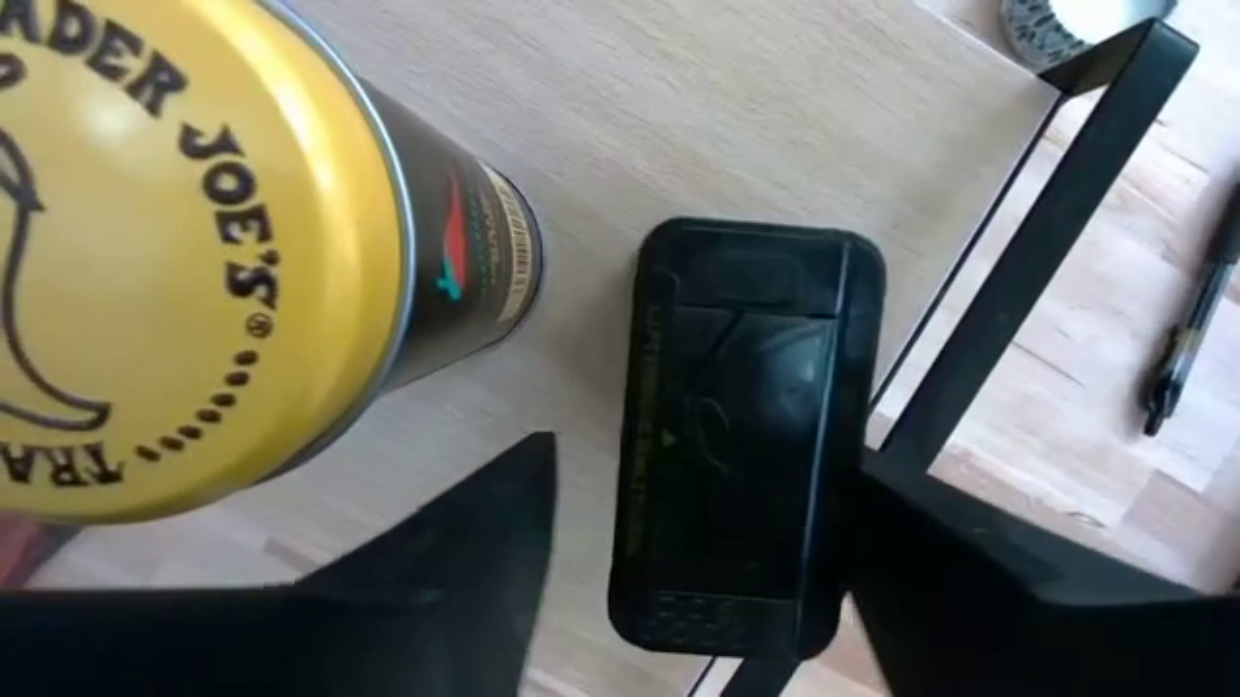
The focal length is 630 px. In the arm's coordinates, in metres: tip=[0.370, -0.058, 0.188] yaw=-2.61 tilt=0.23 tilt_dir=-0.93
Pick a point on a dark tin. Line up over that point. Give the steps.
Dark tin: at (743, 426)
Going straight down, the gripper lands at: (694, 457)
Error right in the image ≈ 0.005 m
Error up in the image ≈ 0.011 m
Image right, in the arm's axes = (cos(yaw), sin(yaw)) = (cos(-2.61), sin(-2.61)) = (-0.862, -0.507)
Image up, in the arm's axes = (-sin(yaw), cos(yaw)) = (0.507, -0.862)
Move = error right * image right + error up * image up = 0.005 * (-0.862, -0.507) + 0.011 * (0.507, -0.862) = (0.001, -0.012) m
New position = tip + move = (0.370, -0.058) + (0.001, -0.012) = (0.371, -0.070) m
Distance to move = sqrt(0.001^2 + (-0.012)^2) = 0.012 m
Already lined up (within 0.02 m)? 0.012 < 0.02, so yes
